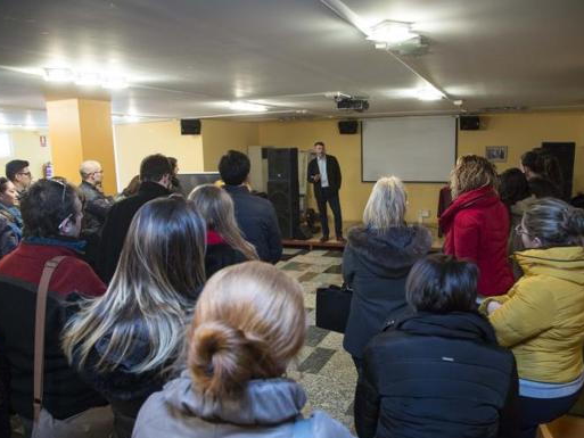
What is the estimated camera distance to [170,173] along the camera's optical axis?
2821mm

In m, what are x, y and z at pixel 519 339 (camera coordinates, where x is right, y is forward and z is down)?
(0.79, 1.60, 0.42)

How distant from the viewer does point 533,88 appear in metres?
4.99

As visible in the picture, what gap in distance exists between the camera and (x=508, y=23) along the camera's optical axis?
2345mm

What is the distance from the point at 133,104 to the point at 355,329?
4863mm

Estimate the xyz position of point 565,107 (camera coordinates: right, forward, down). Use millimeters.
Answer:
(4359, 7275, -1780)

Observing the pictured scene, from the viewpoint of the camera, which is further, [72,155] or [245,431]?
[72,155]

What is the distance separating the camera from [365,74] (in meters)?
3.97

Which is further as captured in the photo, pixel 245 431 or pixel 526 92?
pixel 526 92

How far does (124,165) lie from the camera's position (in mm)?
9609

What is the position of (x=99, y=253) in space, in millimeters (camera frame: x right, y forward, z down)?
(-996, 2427, 177)

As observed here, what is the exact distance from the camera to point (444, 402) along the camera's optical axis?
4.37 feet

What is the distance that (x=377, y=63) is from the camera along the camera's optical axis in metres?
3.43

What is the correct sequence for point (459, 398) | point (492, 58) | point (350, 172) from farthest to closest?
point (350, 172)
point (492, 58)
point (459, 398)

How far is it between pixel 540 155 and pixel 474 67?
996mm

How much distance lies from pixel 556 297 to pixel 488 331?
1.19ft

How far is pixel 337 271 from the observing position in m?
5.94

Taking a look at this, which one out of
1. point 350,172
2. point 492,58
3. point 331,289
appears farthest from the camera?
point 350,172

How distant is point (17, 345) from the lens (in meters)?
1.50

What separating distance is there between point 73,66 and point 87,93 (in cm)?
139

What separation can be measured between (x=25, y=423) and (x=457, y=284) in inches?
59.4

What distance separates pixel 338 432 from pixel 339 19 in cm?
199

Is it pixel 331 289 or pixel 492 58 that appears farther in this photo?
pixel 492 58
